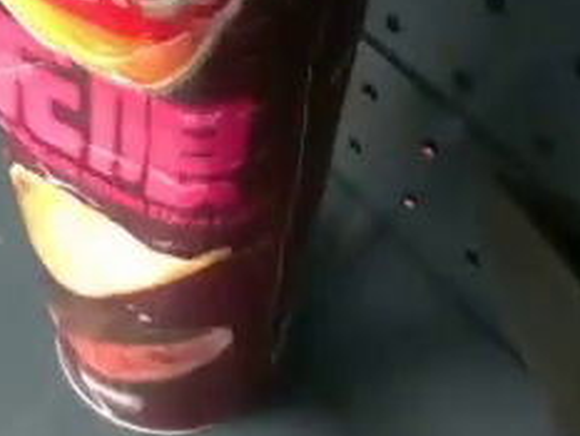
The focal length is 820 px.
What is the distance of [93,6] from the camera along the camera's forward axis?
0.115 meters

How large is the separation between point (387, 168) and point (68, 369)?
11.9 centimetres

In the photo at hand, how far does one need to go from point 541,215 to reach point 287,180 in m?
0.057

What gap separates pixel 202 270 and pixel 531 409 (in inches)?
5.37

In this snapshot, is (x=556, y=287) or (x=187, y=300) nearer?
(x=556, y=287)

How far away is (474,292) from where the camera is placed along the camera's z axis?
10.45 inches

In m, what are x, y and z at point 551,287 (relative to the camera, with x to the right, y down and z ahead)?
(0.032, 0.009, 0.111)

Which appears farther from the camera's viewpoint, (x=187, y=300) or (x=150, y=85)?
(x=187, y=300)

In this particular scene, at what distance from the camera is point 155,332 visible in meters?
0.194

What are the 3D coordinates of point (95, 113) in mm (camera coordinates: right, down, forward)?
(-33, -18, 134)

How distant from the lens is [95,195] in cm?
15.3

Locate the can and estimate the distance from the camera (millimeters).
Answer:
(138, 140), 139 millimeters

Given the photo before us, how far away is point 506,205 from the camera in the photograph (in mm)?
120

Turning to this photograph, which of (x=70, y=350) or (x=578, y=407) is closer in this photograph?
(x=578, y=407)

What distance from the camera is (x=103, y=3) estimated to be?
11.4 centimetres

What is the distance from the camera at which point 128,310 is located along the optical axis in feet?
0.611

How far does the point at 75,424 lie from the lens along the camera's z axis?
24.2 centimetres

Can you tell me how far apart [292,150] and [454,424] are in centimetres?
13.7
